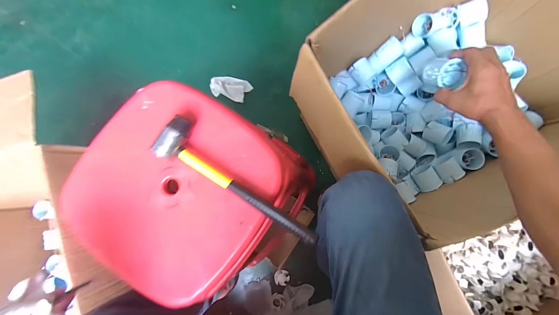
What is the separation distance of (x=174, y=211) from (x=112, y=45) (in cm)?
81.2

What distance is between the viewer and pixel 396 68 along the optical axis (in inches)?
23.97

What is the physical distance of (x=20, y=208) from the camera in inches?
33.74

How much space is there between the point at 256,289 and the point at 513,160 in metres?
0.682

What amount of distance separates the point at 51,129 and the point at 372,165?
36.61 inches

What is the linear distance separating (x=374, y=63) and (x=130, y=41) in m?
0.819

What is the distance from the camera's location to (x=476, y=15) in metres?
0.569

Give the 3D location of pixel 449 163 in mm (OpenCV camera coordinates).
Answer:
(423, 14, 607)

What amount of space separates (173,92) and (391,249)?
1.195 feet

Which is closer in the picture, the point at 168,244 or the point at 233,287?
the point at 168,244

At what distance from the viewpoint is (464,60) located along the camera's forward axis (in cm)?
41.9

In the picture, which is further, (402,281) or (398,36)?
(398,36)

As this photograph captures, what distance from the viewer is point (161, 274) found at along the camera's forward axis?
328 mm

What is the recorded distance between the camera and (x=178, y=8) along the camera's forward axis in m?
0.876

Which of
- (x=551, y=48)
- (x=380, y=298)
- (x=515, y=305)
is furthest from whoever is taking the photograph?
(x=515, y=305)

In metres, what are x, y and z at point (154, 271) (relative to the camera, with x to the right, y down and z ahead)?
(-0.168, 0.153, 0.330)

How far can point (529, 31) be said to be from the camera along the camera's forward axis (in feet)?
1.764

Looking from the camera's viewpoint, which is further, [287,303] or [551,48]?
[287,303]

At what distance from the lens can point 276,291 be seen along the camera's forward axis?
0.716 meters

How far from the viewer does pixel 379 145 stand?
0.663 meters

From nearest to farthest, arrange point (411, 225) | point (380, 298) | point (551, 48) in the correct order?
point (380, 298) → point (411, 225) → point (551, 48)

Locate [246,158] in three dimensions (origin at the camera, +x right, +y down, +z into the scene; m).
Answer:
(-0.047, 0.001, 0.350)

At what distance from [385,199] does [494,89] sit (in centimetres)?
25.1
